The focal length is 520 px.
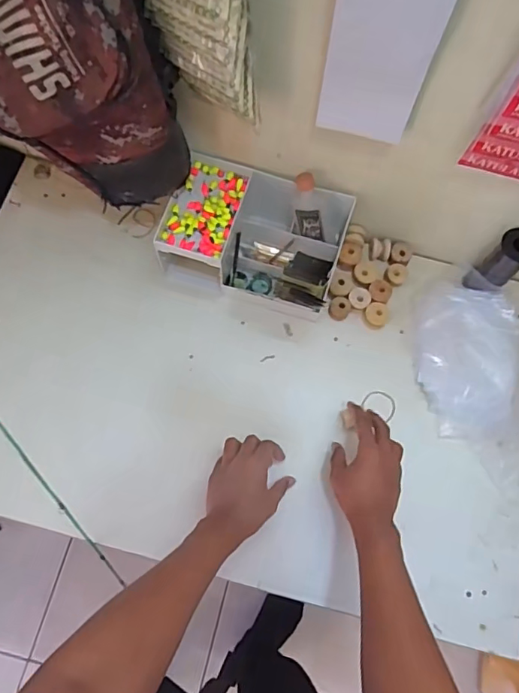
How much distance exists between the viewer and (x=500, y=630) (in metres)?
0.606

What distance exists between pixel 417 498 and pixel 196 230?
0.450 m

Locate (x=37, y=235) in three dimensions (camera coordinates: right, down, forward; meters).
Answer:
(-0.321, -0.160, 0.757)

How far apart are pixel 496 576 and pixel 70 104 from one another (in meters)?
0.696

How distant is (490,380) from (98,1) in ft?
1.938

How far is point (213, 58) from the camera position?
18.71 inches

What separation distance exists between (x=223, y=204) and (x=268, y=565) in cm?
46.0

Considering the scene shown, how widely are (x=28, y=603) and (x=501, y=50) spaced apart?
135.5 centimetres

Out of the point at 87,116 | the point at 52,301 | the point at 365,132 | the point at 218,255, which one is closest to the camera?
the point at 87,116

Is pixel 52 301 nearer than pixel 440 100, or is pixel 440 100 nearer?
pixel 440 100

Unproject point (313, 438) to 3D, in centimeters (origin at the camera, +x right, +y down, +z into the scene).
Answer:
(7.1, 12.1, 68.1)

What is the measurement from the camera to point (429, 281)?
75.2 centimetres

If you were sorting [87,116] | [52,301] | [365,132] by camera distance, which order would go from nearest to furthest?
1. [87,116]
2. [365,132]
3. [52,301]

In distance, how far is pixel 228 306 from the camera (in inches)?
28.58

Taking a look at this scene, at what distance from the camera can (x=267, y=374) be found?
714 mm

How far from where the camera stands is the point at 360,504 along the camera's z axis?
1.777ft

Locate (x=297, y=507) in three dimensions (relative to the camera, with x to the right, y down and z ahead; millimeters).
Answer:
(48, 204, 652)

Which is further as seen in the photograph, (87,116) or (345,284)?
(345,284)

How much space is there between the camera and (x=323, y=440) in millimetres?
679

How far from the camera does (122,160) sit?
22.83 inches

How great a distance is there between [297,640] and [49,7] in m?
1.221

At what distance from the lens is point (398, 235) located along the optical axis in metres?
0.744

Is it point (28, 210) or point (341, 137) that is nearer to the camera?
point (341, 137)
